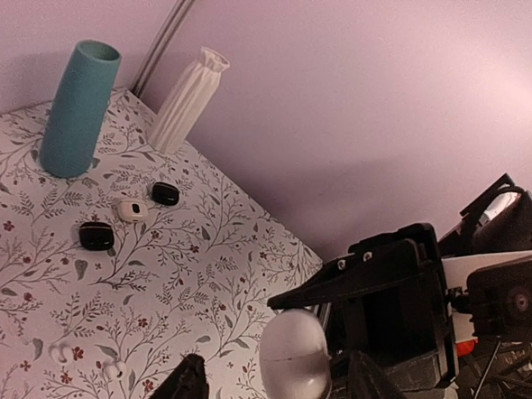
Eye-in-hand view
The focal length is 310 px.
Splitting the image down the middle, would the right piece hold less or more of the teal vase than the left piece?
Less
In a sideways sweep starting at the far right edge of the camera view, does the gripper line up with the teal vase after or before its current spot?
After
